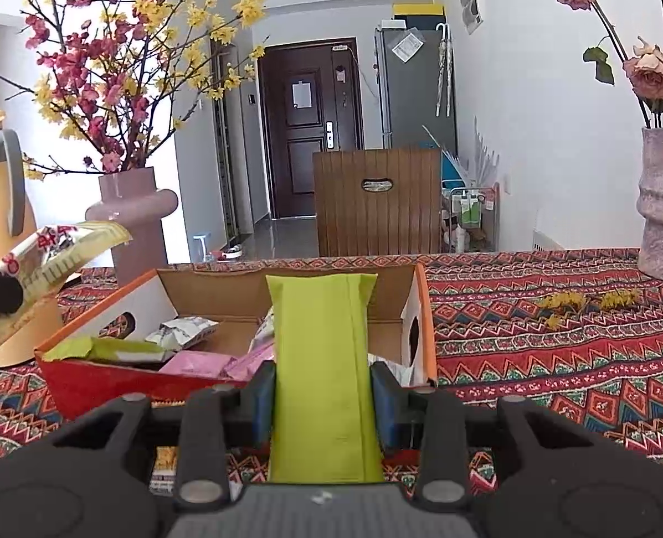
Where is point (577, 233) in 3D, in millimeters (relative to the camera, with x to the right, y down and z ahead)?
(766, -113, 1116)

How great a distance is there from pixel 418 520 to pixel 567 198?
4.558 ft

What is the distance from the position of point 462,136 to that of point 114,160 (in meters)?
2.639

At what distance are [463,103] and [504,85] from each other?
3.058 feet

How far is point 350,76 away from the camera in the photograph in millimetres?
4383

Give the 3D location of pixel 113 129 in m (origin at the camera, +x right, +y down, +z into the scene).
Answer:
(-0.297, -0.193, 0.485)

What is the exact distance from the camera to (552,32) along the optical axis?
1.064 metres

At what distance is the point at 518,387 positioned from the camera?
1.055 ft

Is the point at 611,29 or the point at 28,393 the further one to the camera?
the point at 611,29

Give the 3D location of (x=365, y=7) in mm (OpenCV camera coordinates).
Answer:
(388, -2918, 3922)

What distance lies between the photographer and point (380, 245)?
1.245 metres

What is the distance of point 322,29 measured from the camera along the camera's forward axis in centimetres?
405.3

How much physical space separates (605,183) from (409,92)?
219.8 cm

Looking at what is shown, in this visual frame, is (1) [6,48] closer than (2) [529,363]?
No

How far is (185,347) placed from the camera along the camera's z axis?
0.399m

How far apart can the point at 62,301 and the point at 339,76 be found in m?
4.466

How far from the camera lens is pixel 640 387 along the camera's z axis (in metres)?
0.284

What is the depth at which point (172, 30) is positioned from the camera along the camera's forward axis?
54.4 centimetres

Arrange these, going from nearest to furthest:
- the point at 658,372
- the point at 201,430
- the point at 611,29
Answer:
the point at 201,430
the point at 658,372
the point at 611,29

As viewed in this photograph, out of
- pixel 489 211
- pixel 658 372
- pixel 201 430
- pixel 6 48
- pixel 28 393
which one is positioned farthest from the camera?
pixel 6 48

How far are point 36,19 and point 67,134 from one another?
0.177 metres

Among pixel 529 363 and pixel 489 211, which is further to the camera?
pixel 489 211

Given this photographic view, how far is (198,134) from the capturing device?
3.056m
